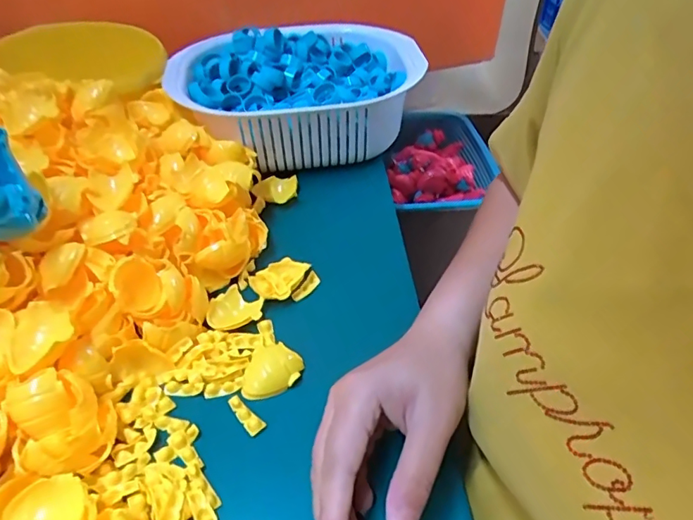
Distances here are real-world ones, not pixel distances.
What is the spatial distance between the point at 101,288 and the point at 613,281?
1.037ft

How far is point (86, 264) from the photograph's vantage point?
0.36 meters

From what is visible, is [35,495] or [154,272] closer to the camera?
[35,495]

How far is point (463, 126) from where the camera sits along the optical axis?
1.21 meters

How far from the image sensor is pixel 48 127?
411 millimetres

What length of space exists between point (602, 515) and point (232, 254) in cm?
30.2

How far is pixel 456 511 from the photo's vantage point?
293mm

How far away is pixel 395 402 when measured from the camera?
0.938 feet

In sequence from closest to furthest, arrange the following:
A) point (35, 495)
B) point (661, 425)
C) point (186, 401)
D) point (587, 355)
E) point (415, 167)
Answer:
1. point (661, 425)
2. point (587, 355)
3. point (35, 495)
4. point (186, 401)
5. point (415, 167)

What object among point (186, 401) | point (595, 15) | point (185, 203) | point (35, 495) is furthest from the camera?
point (185, 203)

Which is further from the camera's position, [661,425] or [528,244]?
[528,244]

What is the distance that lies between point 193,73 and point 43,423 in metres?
0.40

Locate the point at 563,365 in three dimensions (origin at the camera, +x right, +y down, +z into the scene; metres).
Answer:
(0.097, 0.047, 0.232)

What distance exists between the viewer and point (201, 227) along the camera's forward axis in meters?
0.41

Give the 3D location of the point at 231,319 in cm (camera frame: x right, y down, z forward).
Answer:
(-8.7, 4.5, 39.1)

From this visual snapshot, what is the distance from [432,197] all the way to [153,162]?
2.424 ft

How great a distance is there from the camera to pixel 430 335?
0.32 meters

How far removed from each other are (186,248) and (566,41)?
0.29 m

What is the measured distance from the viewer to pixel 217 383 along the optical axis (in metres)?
0.36

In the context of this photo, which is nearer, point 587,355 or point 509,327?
point 587,355

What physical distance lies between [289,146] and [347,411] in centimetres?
32.4

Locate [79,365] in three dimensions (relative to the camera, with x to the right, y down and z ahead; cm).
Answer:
(-17.8, 7.0, 34.3)

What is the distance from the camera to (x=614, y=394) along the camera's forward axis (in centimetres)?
21.2
